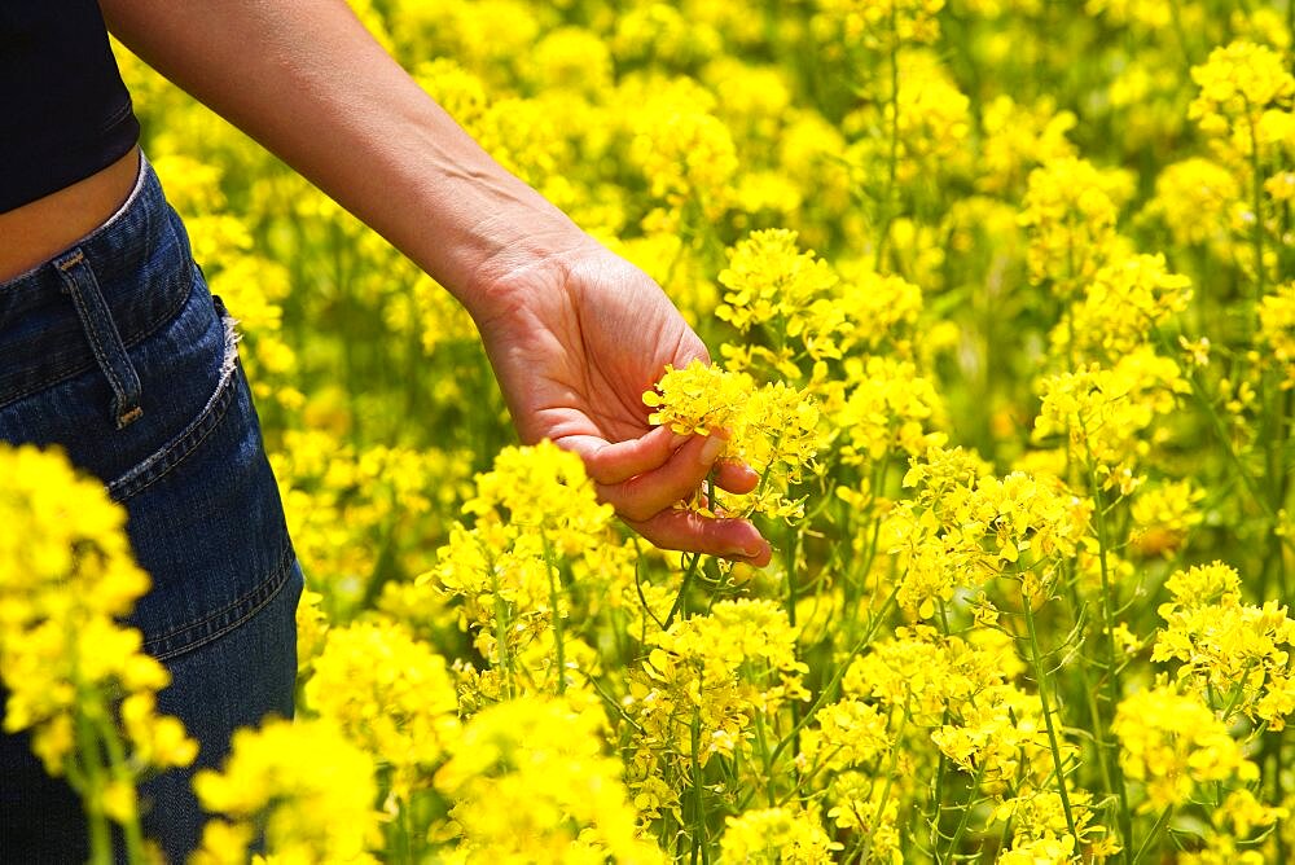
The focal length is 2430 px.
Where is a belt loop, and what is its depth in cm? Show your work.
Pixel: (101, 336)
Edges: (69, 253), (135, 420)
Span in the image = sqrt((135 - 69)**2 + (420 - 253)**2) = 180 px
Real span ~ 6.7 cm
Distance = focal length * real span / span in the image = 2430 * 6.7 / 180 = 90.5 cm
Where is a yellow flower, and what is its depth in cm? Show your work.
Pixel: (387, 699)
Edges: (333, 628), (435, 767)
Span in the image = sqrt((435 - 333)**2 + (767 - 628)**2) = 172 px
Real span ~ 5.4 cm
Distance = focal length * real span / span in the image = 2430 * 5.4 / 172 = 76.3 cm
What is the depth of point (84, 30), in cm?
89.8
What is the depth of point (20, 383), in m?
0.89
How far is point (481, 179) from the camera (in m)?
1.00
